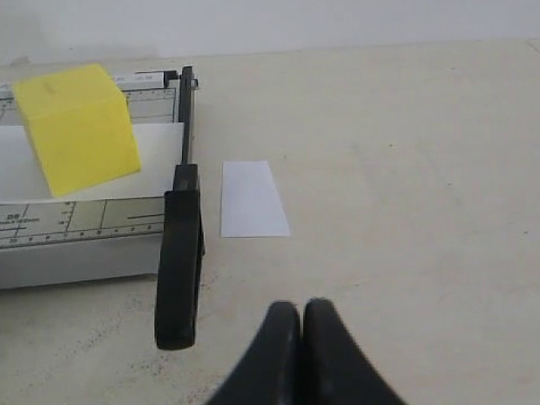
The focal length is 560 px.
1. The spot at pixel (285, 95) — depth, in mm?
570 mm, roughly.
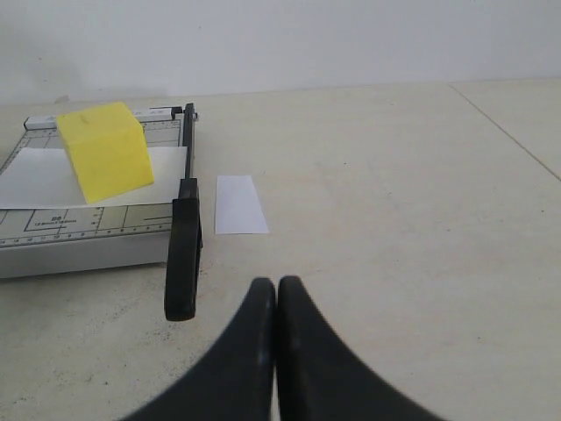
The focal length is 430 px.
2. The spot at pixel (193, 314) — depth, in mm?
246 mm, roughly.
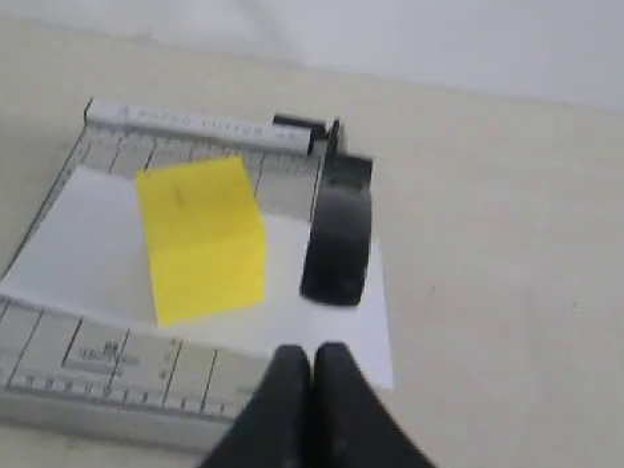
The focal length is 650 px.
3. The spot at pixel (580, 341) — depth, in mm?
436 mm, roughly.
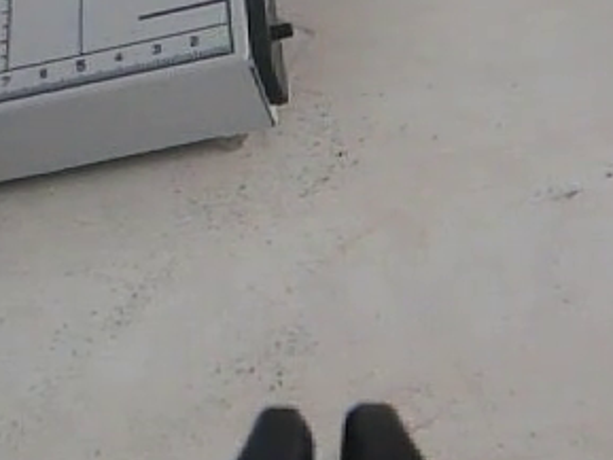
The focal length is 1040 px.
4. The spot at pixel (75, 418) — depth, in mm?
264 mm, roughly.
